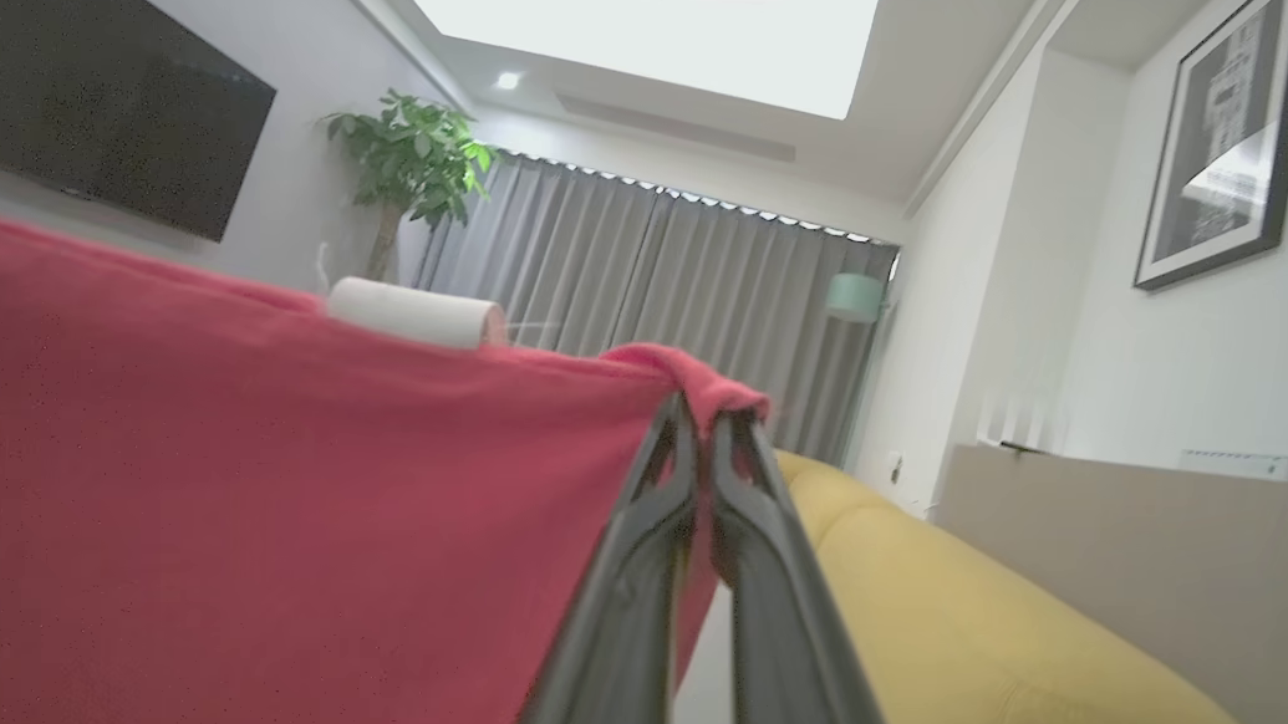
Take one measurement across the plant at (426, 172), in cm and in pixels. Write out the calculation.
Real span ≈ 74.9 cm
Edge pixels: (356, 192), (490, 155)
Span in the image = sqrt((490 - 356)^2 + (192 - 155)^2) = 139 px
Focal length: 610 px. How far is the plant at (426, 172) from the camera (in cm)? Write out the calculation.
Distance = focal length * real span / span in the image = 610 * 74.9 / 139 = 328.7 cm
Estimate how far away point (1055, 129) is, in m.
1.807
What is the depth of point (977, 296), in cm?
184.5
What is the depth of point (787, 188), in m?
3.847
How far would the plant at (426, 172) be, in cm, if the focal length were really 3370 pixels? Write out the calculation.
Distance = focal length * real span / span in the image = 3370 * 74.9 / 139 = 1815.9 cm
